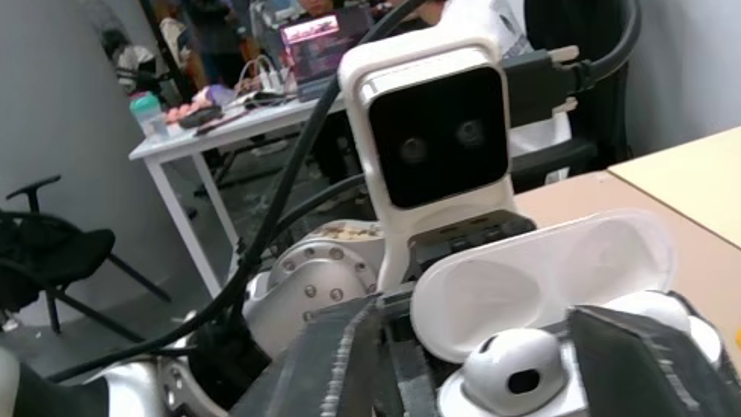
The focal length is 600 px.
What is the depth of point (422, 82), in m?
0.159
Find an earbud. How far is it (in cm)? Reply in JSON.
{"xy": [516, 372], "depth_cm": 10.8}
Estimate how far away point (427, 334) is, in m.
0.138
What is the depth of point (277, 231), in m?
0.252
